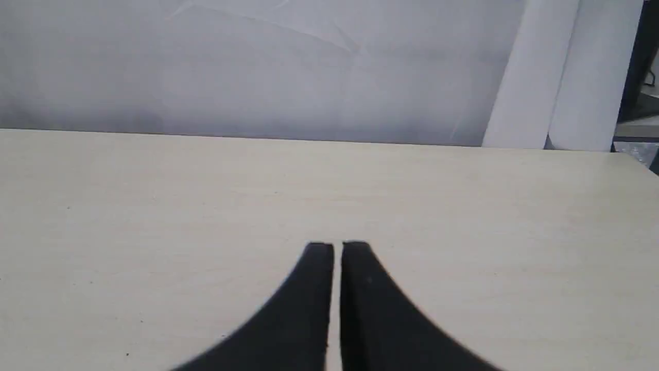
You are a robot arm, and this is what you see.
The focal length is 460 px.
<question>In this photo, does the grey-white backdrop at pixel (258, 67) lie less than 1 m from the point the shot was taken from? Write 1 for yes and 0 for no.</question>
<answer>1</answer>
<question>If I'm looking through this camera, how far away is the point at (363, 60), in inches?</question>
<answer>26.6 in</answer>
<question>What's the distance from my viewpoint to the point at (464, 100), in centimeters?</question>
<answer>71.1 cm</answer>
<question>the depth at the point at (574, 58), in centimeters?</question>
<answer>66.2 cm</answer>
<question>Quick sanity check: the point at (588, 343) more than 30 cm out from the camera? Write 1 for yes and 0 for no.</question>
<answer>1</answer>
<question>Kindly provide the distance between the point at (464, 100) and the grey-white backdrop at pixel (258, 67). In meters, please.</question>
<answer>0.318 m</answer>
